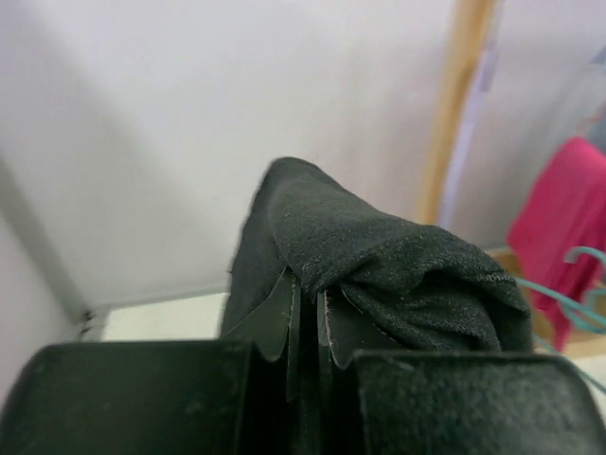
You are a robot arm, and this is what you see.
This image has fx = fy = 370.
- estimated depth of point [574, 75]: 0.680 meters
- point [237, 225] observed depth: 0.716 meters
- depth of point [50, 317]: 0.675 meters
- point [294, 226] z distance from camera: 0.137 meters
